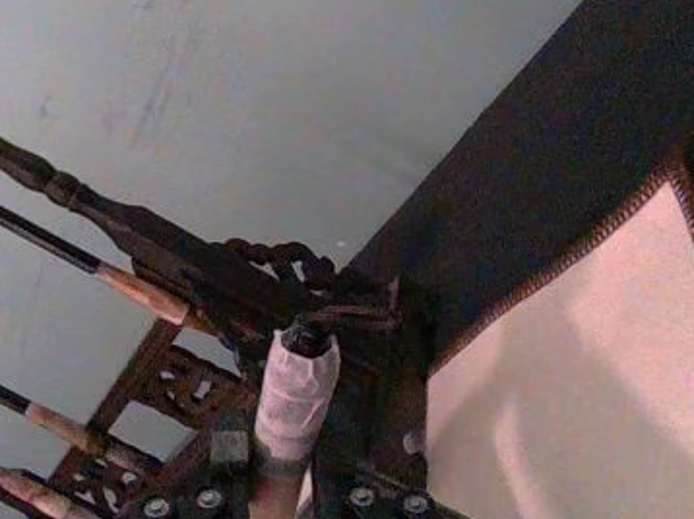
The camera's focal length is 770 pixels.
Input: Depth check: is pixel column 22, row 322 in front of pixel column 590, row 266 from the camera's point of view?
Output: no
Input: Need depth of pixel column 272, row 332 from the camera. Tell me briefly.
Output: Approximately 11.4 in.
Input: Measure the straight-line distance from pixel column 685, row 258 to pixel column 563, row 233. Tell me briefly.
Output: Estimated: 2.9 in.
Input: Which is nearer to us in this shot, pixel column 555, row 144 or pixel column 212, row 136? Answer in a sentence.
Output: It looks like pixel column 555, row 144 is nearer.
